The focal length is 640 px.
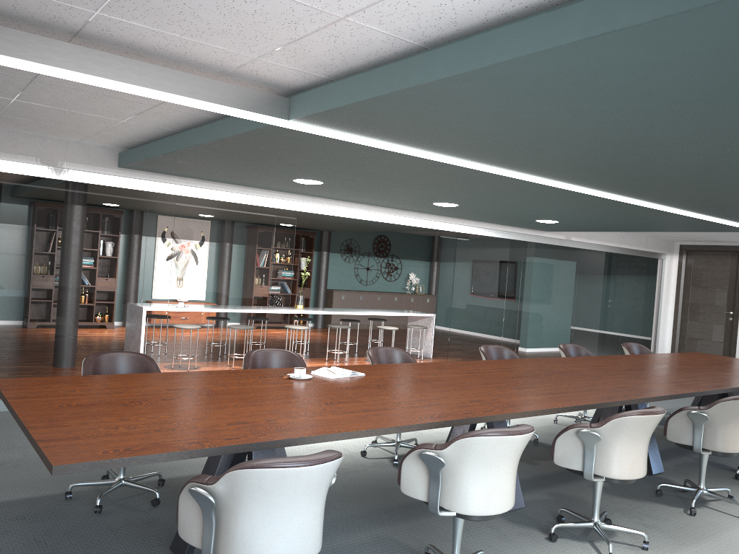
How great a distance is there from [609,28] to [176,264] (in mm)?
4816

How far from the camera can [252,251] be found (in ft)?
20.6

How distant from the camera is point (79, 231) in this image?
5.33 metres

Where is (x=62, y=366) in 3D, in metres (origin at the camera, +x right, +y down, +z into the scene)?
(-2.55, 0.75, 5.31)

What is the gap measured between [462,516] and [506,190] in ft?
9.57

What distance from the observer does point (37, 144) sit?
5.03m

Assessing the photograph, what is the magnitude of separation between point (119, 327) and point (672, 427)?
14.4 feet

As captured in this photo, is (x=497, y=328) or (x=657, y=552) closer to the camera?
(x=657, y=552)

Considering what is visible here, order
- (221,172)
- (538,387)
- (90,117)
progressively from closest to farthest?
1. (538,387)
2. (90,117)
3. (221,172)

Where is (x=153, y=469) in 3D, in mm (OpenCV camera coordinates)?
(-1342, 1199, 3975)

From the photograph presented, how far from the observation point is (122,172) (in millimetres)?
5425

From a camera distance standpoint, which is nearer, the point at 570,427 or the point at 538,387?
the point at 570,427

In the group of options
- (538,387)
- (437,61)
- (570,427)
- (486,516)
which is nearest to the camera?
(437,61)

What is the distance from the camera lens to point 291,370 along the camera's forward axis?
12.6ft

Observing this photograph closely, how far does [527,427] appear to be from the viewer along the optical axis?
260 centimetres

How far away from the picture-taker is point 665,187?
4234mm

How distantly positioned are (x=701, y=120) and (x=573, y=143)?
67cm

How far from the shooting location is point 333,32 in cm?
231

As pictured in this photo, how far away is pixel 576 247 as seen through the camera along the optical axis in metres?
9.40

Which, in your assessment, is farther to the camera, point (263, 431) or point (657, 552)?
point (657, 552)

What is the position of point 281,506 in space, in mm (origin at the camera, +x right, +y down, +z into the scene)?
(-272, 708, 1970)

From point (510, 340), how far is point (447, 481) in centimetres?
628

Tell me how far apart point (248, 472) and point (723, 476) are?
14.0ft
